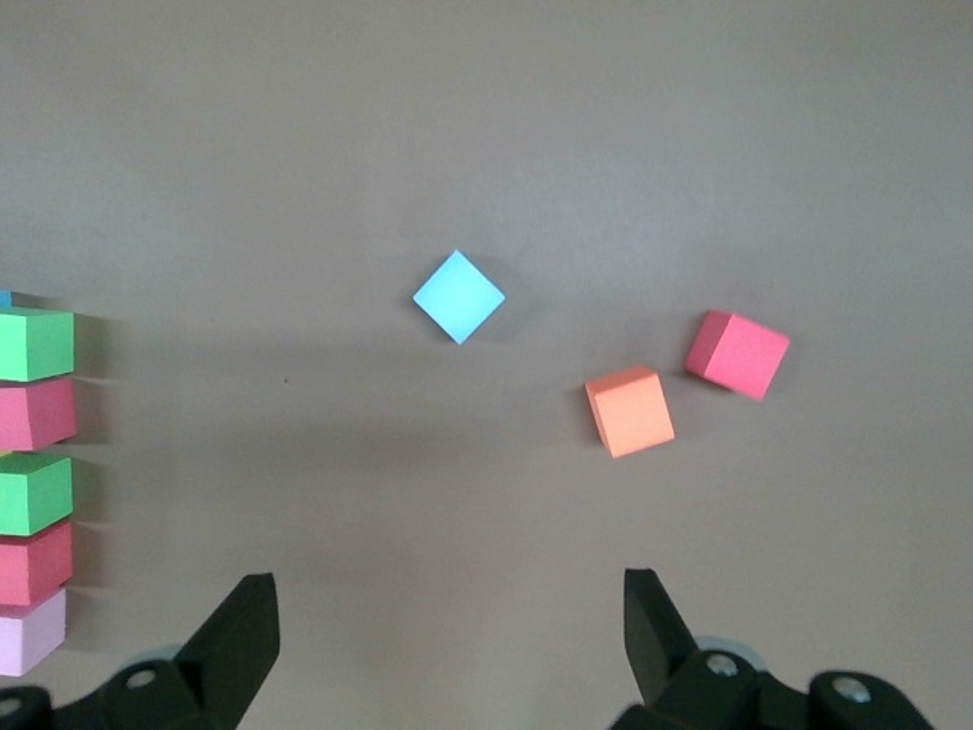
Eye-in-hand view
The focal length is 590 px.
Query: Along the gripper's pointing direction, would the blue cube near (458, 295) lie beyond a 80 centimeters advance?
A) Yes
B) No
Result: B) No
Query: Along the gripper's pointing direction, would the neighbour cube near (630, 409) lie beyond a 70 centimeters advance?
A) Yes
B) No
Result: B) No
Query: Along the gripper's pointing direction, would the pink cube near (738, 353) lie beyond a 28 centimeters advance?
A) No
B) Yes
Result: B) Yes
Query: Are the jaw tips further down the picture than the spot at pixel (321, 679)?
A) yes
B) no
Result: B) no
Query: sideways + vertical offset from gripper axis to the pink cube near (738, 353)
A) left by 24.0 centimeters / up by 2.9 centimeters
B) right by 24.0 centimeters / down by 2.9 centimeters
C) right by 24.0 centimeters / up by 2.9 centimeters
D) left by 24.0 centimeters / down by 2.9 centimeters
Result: C) right by 24.0 centimeters / up by 2.9 centimeters
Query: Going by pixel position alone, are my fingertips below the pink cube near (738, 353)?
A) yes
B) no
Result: A) yes
